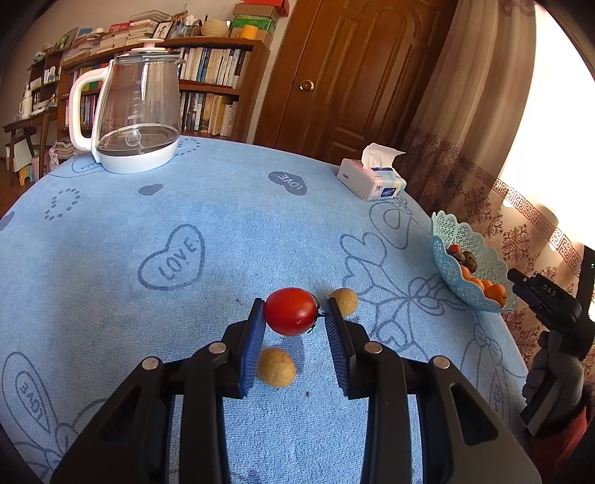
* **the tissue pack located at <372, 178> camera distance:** 382 millimetres
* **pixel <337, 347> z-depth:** 87 millimetres
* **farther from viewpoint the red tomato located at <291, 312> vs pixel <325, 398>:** pixel <325, 398>
